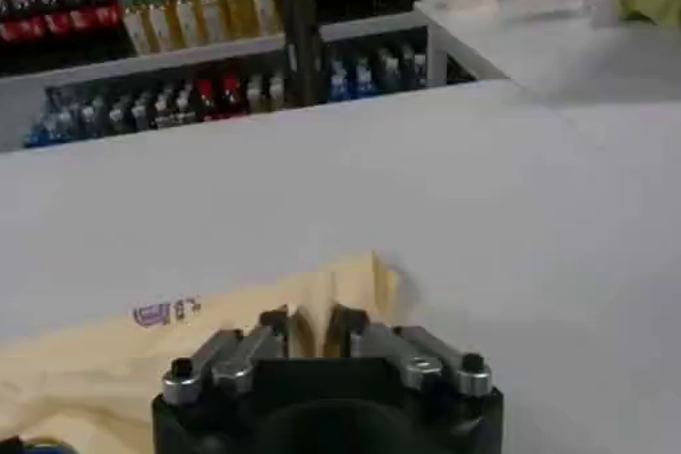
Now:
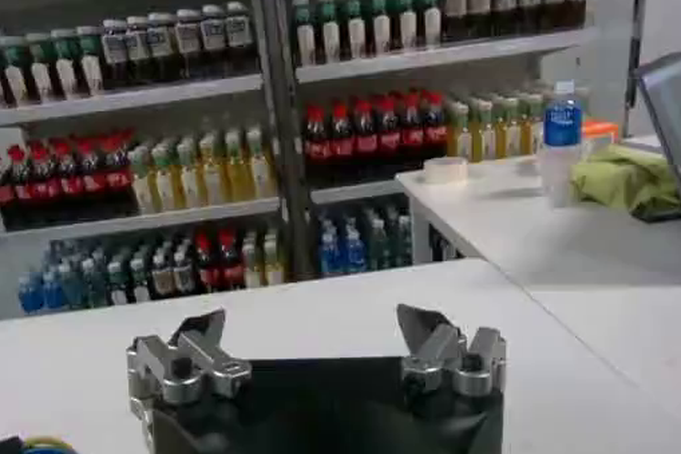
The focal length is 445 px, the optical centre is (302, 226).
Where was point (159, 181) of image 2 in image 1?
[153, 16]
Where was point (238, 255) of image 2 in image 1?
[243, 100]
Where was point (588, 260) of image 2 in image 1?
[626, 79]
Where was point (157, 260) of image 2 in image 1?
[159, 107]
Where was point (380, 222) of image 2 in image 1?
[394, 62]
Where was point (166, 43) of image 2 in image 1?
out of view
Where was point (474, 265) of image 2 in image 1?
[499, 87]
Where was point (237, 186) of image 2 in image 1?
[239, 21]
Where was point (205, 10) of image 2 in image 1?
out of view
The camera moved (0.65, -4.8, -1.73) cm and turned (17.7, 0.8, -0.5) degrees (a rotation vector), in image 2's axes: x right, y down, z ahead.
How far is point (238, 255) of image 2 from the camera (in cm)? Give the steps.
Match in image 1: (243, 100)
Lens distortion: small
Without the rotation = (243, 100) rotated by (-17.7, -0.8, 0.5) degrees = (239, 240)
Disparity in y = 240 − 255 = -15 px
Pixels from centre = 240 − 226 = 14 px
Depth = (focal length × move down − pixels from centre × move ahead) / disparity = (445 × (-4.8) − 14 × (-1.73)) / (-15) = (-2136 − (-24.22)) / (-15) = -2111.78 / (-15) = 140.8 cm
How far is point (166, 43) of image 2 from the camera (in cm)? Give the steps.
Match in image 1: out of view, so can't triangulate
Depth by eye ≈ 126.9 cm
